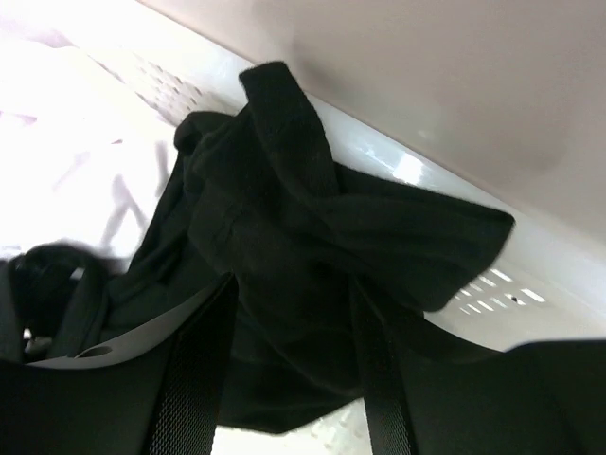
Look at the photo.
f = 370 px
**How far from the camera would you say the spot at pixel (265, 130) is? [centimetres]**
about 9.9 cm

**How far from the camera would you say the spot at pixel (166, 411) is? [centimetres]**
about 7.7 cm

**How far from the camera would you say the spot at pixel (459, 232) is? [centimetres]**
about 9.7 cm

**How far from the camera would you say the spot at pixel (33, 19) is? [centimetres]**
about 18.0 cm

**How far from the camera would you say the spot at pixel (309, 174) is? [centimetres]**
about 10.3 cm

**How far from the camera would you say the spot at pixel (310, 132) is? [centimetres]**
about 10.2 cm

